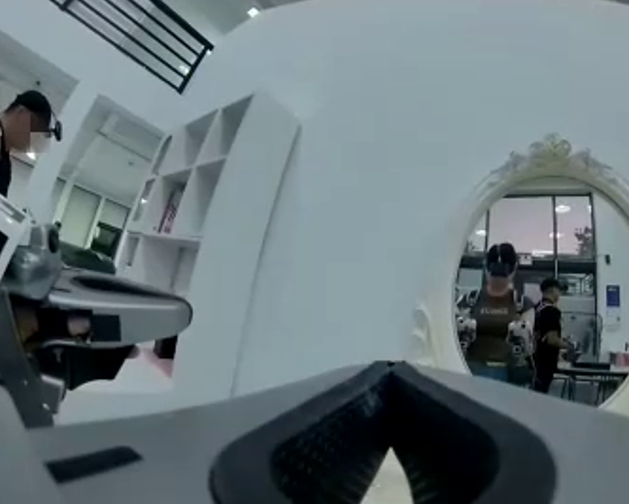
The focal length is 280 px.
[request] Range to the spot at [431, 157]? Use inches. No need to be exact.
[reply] The spot at [431, 157] sits about 30 in away.
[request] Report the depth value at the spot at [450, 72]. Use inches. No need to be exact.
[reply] Roughly 32 in from the viewpoint.
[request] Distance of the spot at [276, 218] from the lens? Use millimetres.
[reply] 1169 mm, roughly.
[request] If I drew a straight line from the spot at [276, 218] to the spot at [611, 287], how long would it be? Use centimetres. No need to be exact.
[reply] approx 112 cm
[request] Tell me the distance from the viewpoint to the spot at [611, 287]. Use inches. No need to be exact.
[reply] 16 in.
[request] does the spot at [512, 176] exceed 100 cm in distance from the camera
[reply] Nope.
